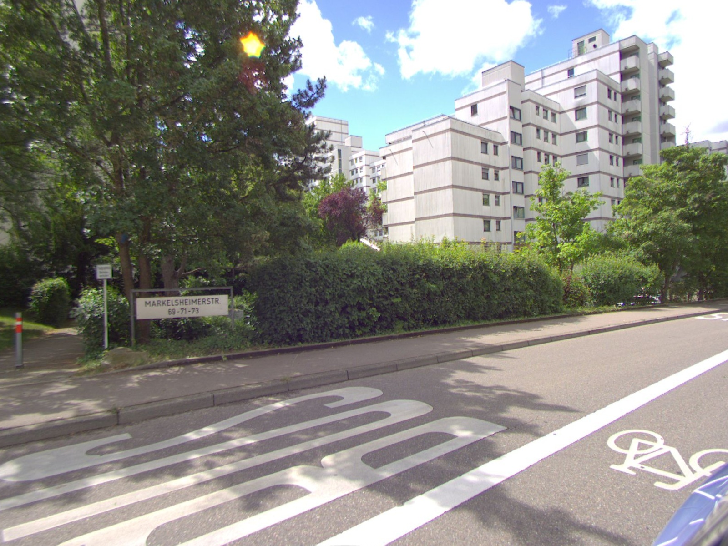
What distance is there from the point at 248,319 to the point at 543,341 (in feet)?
21.0

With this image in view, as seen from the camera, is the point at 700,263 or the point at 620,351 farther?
the point at 700,263

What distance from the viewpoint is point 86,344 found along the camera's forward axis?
25.5 feet

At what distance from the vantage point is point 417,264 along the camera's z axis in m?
10.7

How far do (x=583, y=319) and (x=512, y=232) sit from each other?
3923 cm

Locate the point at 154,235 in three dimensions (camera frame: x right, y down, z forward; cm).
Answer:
(-428, -73, 902)

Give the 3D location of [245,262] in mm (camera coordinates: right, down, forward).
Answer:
(-2981, -260, 11253)

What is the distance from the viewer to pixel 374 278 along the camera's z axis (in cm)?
950

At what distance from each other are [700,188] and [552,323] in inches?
577

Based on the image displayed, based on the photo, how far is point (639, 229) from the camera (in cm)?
2384

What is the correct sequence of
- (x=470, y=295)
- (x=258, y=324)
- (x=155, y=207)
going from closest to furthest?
(x=155, y=207) < (x=258, y=324) < (x=470, y=295)

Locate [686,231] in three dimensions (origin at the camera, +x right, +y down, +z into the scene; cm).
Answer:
(1596, -198, 2302)

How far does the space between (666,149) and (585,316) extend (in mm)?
12619

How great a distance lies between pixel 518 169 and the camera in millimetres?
51956

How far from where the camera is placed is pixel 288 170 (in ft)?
40.5

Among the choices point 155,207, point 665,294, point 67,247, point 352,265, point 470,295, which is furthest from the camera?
point 665,294

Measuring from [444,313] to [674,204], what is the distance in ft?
57.7

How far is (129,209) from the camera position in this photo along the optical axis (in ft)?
21.1

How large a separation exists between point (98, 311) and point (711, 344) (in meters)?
12.5

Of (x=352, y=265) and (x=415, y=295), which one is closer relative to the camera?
(x=352, y=265)

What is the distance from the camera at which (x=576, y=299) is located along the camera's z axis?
17098mm

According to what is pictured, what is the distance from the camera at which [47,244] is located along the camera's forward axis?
22263mm

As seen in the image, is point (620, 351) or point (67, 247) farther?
point (67, 247)
